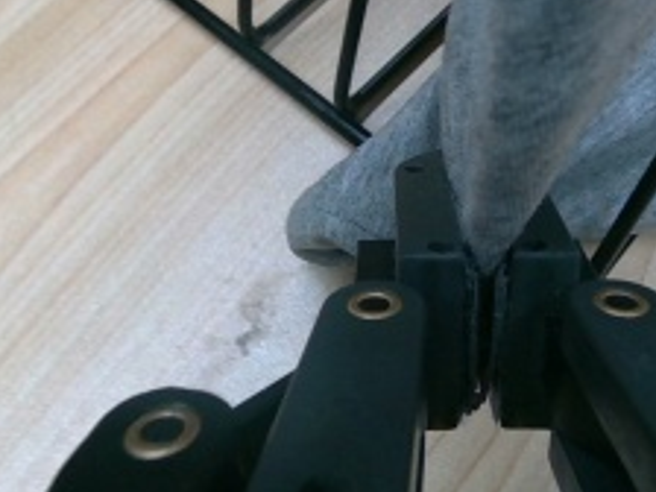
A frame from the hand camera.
Query: Please estimate how far the spot at 332,253 lies from the spot at 402,364. Use centimetres. Leave out the unit.
Result: 6.1
Query: Please estimate how far the spot at 311,92 lies from the spot at 396,86. Use centimetres. Leave out the unit.
Result: 1.9
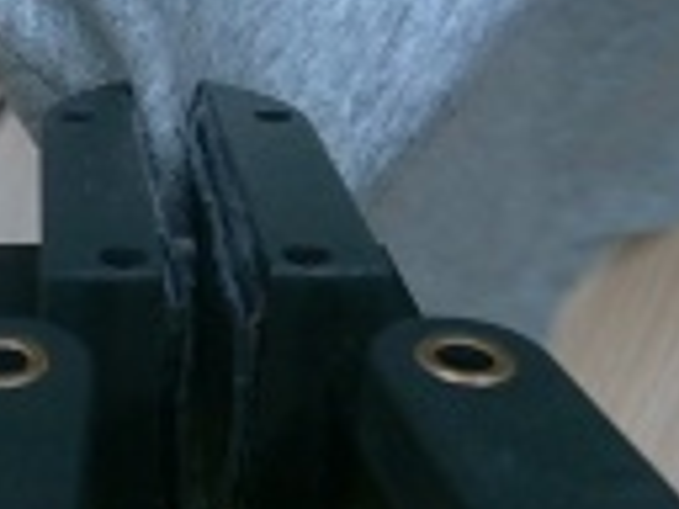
Query: Please estimate how far the spot at 644,320 lies from the spot at 273,448. Use centimetres. Leave out the unit.
Result: 19.9
Query: Please estimate how far the spot at 665,410 lies from the spot at 50,55. Use centimetres. Leave out the unit.
Result: 18.2
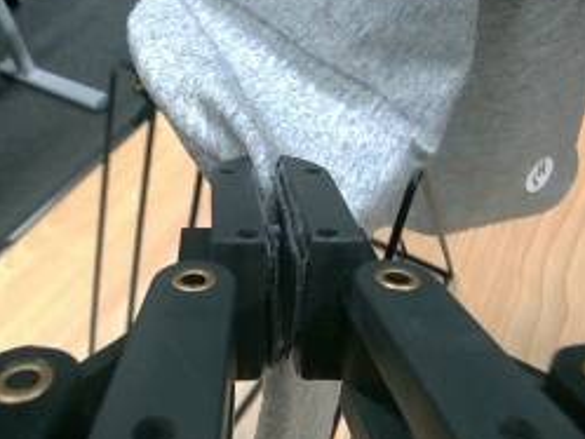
Query: Please estimate how far the spot at 109,3 lies from the spot at 118,106. Use centimetres. Leave out the unit.
Result: 70.7
Query: Please estimate how far the grey fabric at 320,57 lies from the spot at 27,188. Use centimetres. Leave out the unit.
Result: 140.0
